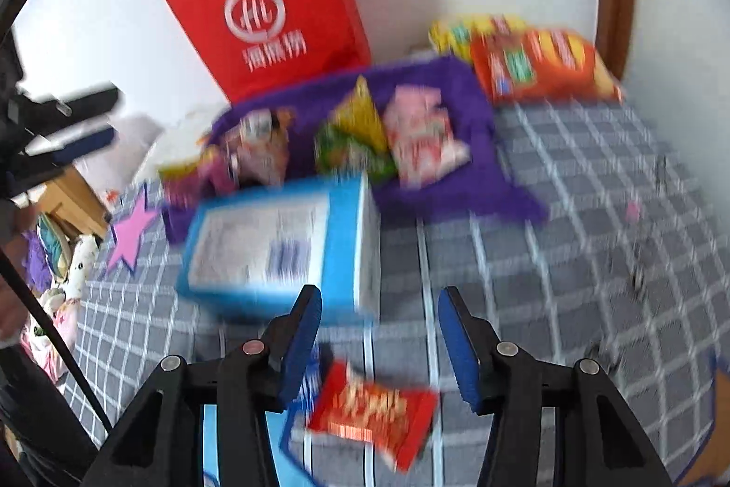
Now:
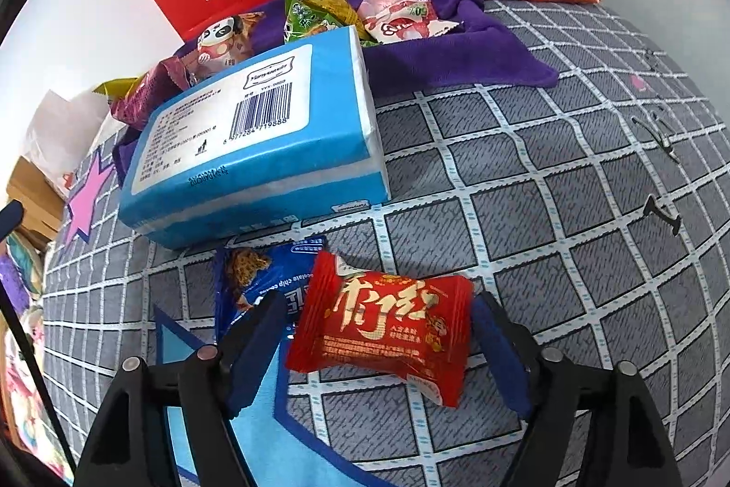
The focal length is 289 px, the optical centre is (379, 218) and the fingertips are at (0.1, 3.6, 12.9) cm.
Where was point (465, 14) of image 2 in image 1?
[475, 144]
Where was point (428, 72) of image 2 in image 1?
[429, 208]
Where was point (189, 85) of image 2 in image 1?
[233, 186]
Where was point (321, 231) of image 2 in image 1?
[327, 341]
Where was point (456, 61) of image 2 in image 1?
[454, 201]
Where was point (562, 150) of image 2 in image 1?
[524, 291]
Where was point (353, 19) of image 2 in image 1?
[376, 135]
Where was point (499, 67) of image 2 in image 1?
[492, 206]
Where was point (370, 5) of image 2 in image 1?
[394, 112]
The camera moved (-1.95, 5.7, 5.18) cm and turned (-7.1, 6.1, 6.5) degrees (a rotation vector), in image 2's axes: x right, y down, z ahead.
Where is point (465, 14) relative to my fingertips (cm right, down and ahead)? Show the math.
Match in image 1: (475, 144)
Lens distortion: too large to triangulate
Estimated depth ≈ 17.0 cm
Right of the camera ≈ 6.5 cm
Down from the camera ≈ -15.4 cm
Offset = (right, down, depth) - fingertips = (6.5, -15.4, 17.0) - (0.1, 3.6, 12.9) = (6.4, -19.0, 4.1) cm
Would closing now pinch that exact spot? no
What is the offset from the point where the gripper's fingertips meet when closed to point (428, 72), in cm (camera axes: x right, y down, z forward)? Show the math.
Match in image 1: (429, 208)
Lens distortion: too large to triangulate
Estimated depth ≈ 16.7 cm
Right of the camera ≈ 3.2 cm
Down from the camera ≈ -9.4 cm
Offset = (right, down, depth) - fingertips = (3.2, -9.4, 16.7) - (0.1, 3.6, 12.9) = (3.1, -13.0, 3.8) cm
Would closing now pinch that exact spot? no
